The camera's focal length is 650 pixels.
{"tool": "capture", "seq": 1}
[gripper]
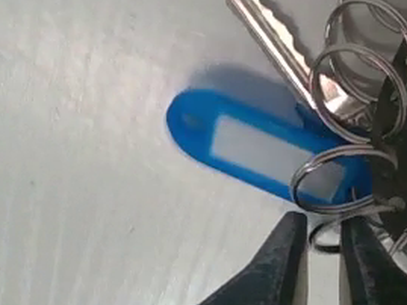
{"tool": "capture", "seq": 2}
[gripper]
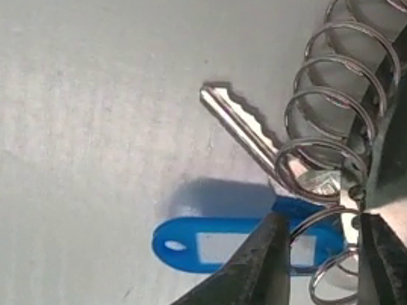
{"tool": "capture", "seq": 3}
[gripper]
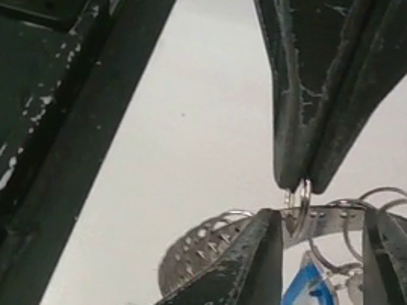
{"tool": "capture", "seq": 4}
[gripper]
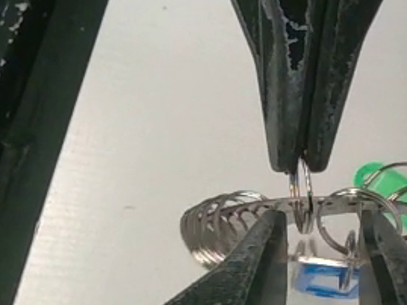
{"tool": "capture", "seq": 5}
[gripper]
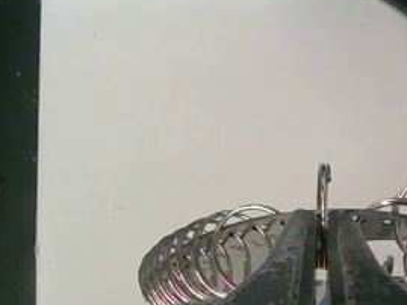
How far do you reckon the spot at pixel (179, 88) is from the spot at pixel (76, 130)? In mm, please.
62
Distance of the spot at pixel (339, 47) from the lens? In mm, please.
410
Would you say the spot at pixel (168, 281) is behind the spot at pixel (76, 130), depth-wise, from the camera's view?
no
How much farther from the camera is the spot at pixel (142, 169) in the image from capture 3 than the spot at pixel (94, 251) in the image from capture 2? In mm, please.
185
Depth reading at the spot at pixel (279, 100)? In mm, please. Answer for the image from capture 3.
162
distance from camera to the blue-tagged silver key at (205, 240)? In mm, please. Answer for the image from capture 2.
167
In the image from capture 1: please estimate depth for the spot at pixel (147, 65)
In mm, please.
150
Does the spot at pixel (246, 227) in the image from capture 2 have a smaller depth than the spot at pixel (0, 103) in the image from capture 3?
yes
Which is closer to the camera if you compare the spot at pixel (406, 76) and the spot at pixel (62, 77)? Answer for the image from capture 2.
spot at pixel (406, 76)
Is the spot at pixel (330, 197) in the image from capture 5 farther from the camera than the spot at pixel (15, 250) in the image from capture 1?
yes
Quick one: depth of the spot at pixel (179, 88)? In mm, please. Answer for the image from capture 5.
391
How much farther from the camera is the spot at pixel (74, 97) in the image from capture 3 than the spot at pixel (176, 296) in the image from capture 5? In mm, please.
224
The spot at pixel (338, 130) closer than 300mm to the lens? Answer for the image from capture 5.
no
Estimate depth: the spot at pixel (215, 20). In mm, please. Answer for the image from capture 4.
373
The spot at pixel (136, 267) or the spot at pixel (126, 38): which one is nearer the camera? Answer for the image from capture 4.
spot at pixel (136, 267)
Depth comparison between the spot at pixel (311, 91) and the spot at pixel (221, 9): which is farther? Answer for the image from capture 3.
spot at pixel (221, 9)
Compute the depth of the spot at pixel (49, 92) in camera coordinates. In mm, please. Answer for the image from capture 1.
162
